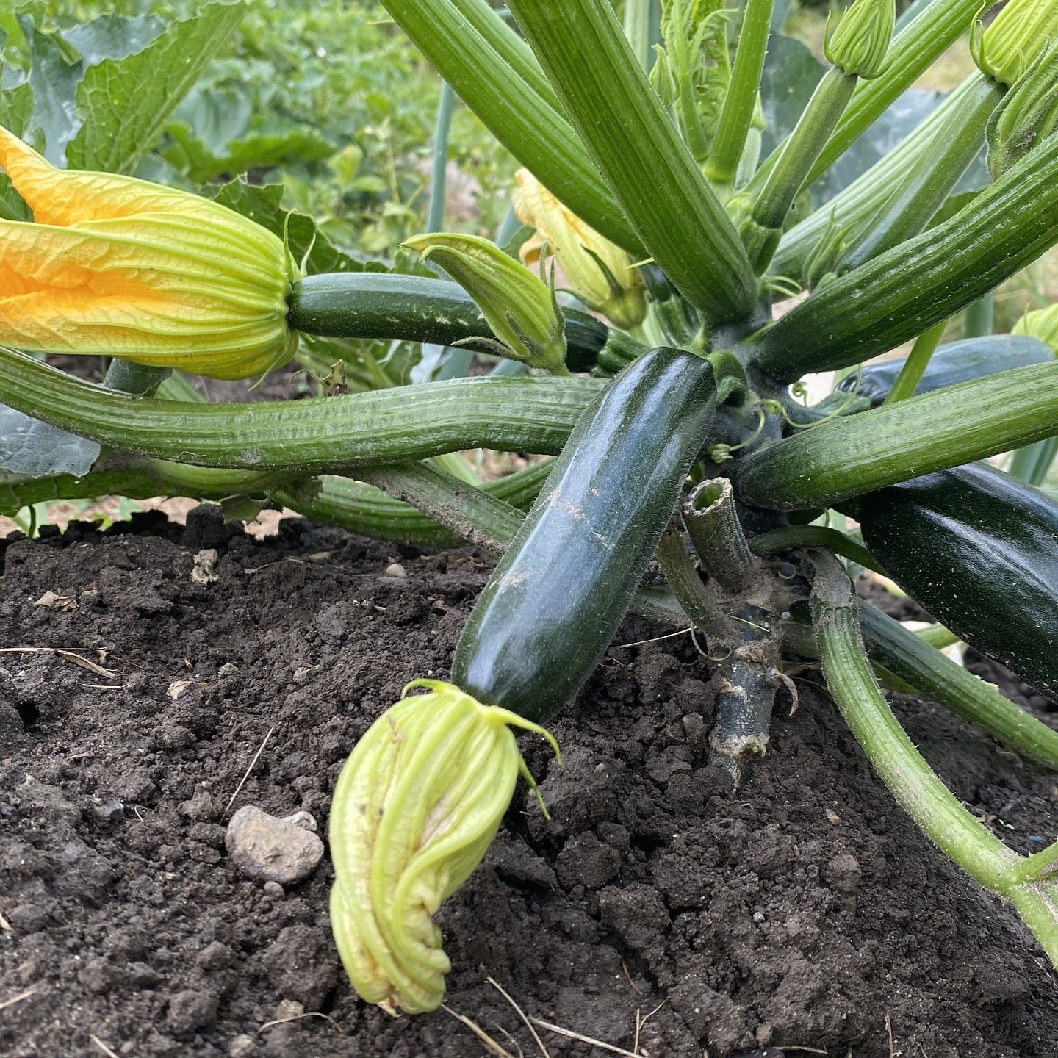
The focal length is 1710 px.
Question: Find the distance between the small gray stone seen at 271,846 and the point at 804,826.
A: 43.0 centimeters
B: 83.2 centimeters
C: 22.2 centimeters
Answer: C

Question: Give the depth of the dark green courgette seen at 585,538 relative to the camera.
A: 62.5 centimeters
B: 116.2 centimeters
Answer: A

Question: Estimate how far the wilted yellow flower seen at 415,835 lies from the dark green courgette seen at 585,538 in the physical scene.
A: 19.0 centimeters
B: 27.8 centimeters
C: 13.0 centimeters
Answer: C

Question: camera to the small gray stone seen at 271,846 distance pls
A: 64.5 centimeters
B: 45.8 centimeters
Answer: A

